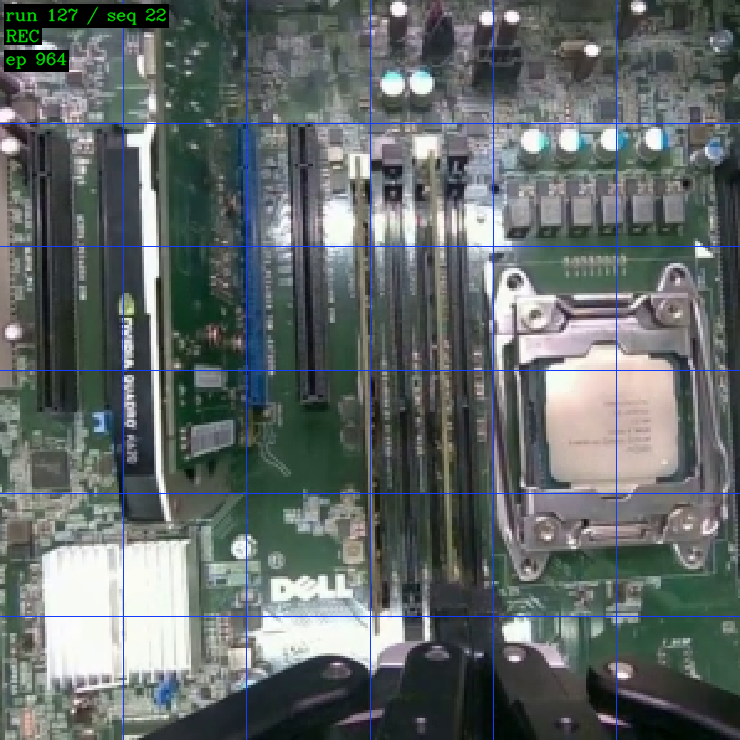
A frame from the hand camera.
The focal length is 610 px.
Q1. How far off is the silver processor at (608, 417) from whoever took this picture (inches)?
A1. about 7.8 inches

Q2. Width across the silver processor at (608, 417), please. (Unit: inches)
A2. about 1.7 inches

